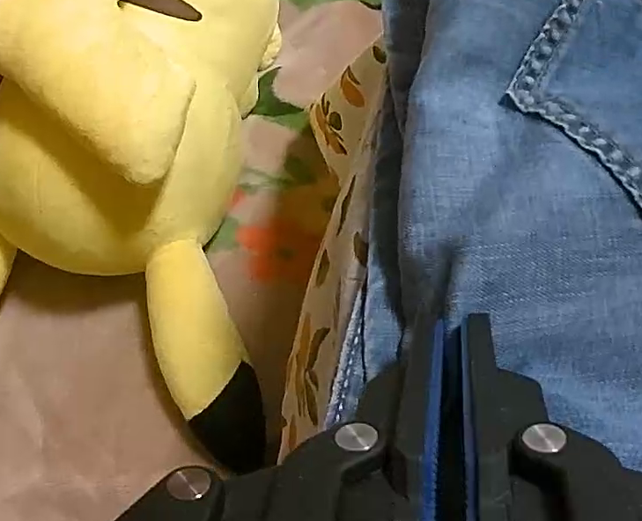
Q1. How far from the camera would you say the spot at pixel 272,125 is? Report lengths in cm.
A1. About 54.0 cm.

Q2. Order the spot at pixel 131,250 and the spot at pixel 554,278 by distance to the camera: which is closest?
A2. The spot at pixel 554,278 is nearer the lens.

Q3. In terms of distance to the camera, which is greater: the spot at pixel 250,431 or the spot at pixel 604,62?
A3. It would be the spot at pixel 250,431.

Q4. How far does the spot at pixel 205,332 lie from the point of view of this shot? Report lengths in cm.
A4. 37.6 cm or so.

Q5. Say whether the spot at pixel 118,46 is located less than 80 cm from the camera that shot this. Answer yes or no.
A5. Yes

